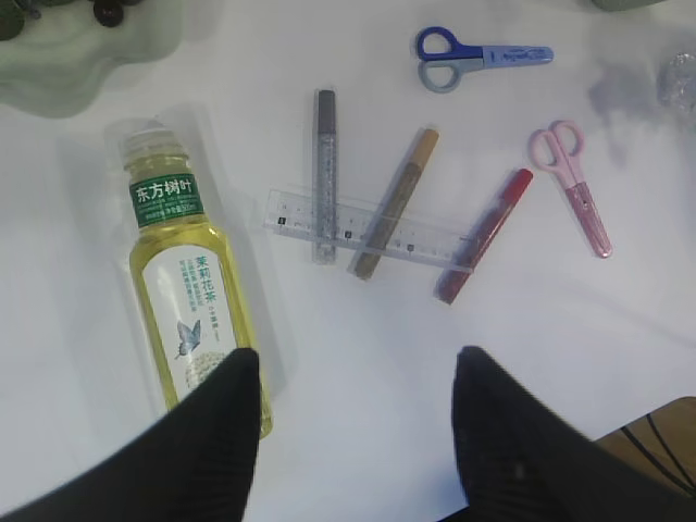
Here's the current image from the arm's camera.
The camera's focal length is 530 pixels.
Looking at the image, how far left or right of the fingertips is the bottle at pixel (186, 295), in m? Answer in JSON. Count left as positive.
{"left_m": 0.100}
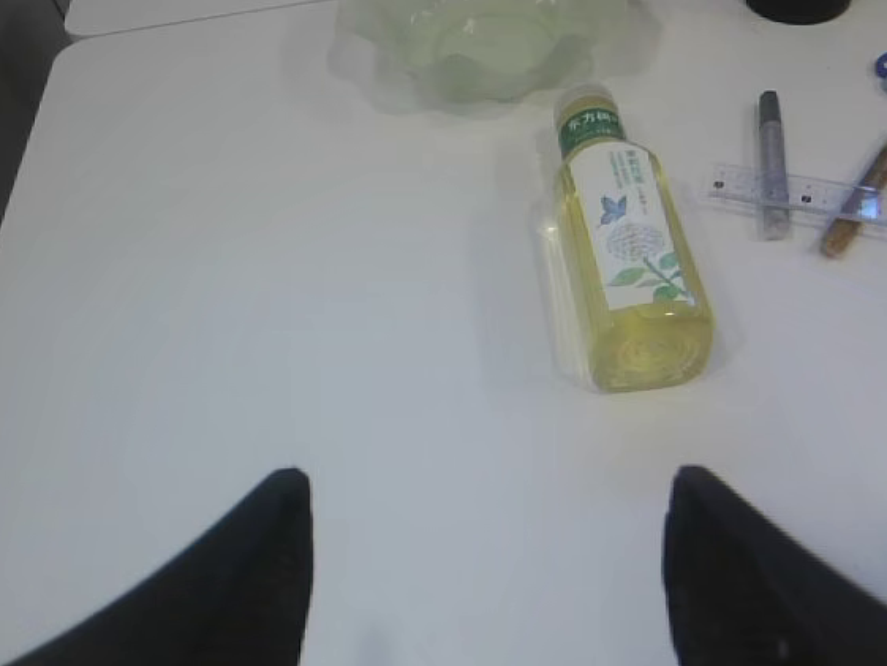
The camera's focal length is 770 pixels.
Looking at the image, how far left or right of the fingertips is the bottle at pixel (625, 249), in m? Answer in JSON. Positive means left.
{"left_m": -0.072}
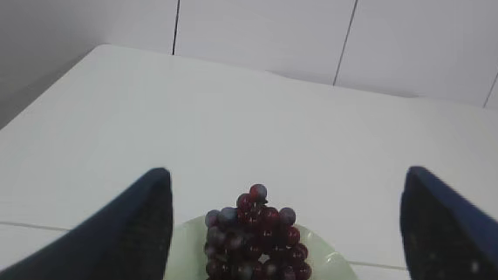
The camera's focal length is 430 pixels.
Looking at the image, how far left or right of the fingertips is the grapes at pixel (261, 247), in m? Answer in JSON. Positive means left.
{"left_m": 0.020}
